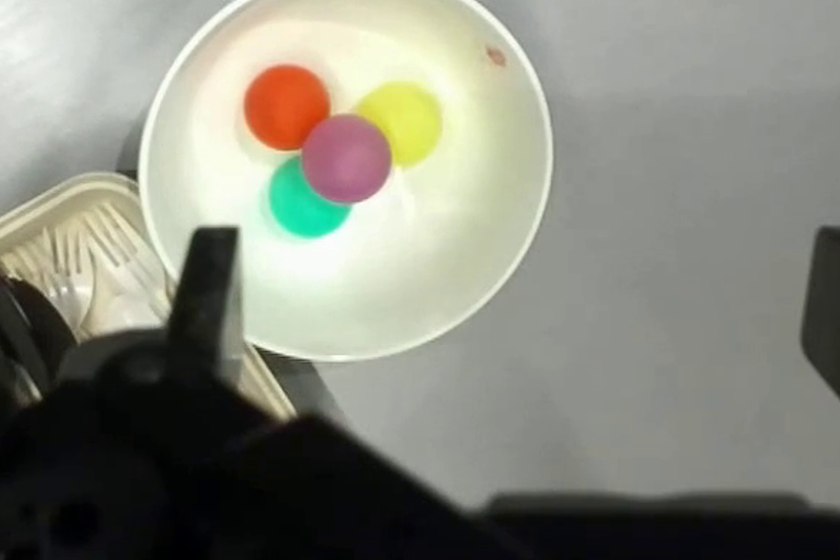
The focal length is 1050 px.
Q1. Before the grasp: does the purple ball @ 348,156 fit within a 2.1 centimetres grip aperture? Return a boolean.
A1. False

Q2. Measure the width of the red ball @ 284,105 from the image. Use centimeters.
A2. About 3.7 centimetres.

Q3. What depth does the camera see the purple ball @ 348,156 at? Use centimeters.
A3. About 46.6 centimetres.

Q4. Report the depth value at the curved white bowl @ 457,269. Use centimeters.
A4. About 48.7 centimetres.

Q5. how far is it the purple ball @ 348,156 to the red ball @ 284,105
Use centimeters.
A5. About 4.1 centimetres.

